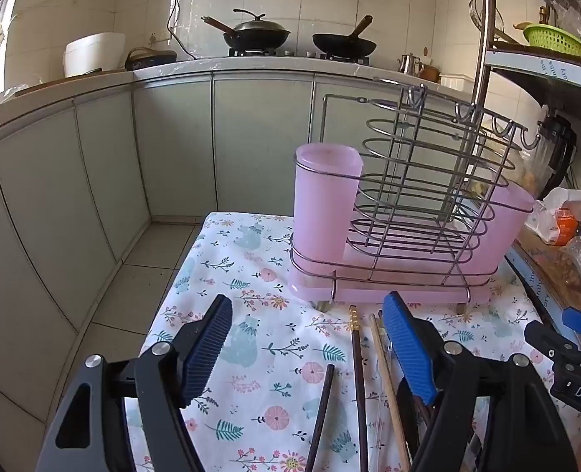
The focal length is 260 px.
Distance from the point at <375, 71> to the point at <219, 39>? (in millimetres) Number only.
956

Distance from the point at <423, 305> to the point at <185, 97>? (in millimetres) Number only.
1034

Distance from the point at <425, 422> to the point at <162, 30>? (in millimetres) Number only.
1882

